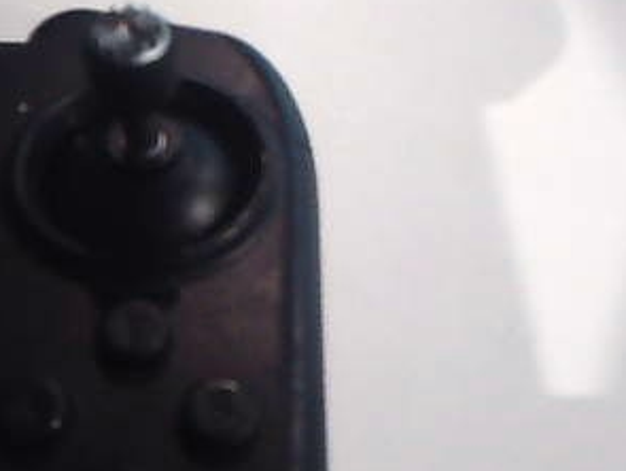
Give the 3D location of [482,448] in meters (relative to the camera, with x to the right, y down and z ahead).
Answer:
(0.023, 0.029, 0.135)

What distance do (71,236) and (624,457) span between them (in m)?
0.08

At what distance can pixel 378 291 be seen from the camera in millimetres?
146

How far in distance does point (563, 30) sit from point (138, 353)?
11.1 centimetres

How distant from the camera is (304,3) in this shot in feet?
0.57

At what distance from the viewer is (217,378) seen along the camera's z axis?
0.09 m

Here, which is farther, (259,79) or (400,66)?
(400,66)

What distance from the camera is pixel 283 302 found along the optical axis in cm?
9.8

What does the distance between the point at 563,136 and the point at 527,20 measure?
0.03 meters

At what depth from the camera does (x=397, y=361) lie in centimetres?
14.1

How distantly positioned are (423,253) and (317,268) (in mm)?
47

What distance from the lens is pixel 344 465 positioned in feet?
0.43

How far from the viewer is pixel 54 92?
112mm

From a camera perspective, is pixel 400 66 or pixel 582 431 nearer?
pixel 582 431

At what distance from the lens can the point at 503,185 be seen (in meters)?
0.16

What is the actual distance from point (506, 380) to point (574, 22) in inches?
2.71

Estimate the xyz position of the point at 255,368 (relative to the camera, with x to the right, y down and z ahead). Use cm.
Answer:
(-0.6, 1.3, 9.3)

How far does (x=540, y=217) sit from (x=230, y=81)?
0.199 feet

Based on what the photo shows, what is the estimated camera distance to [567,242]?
0.499ft

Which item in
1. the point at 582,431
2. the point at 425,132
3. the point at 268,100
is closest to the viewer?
the point at 268,100

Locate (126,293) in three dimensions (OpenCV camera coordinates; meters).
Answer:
(-0.019, 0.006, 0.097)

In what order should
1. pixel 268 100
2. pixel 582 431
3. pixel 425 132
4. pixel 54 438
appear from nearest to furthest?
pixel 54 438
pixel 268 100
pixel 582 431
pixel 425 132

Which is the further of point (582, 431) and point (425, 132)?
point (425, 132)
